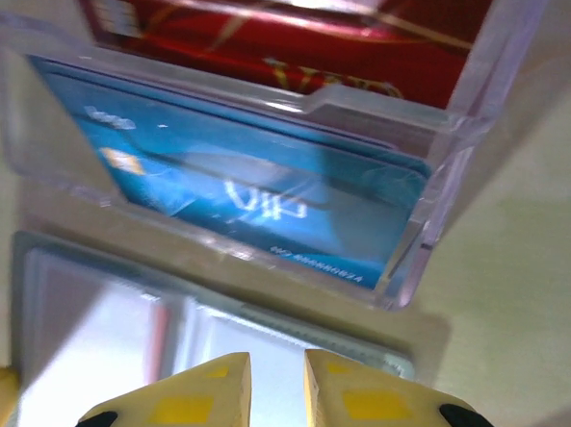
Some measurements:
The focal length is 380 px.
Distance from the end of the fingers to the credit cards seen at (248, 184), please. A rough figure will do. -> 5 cm.
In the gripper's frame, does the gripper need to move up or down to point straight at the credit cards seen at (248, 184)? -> Up.
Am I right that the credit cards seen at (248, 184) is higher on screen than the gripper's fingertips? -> Yes.
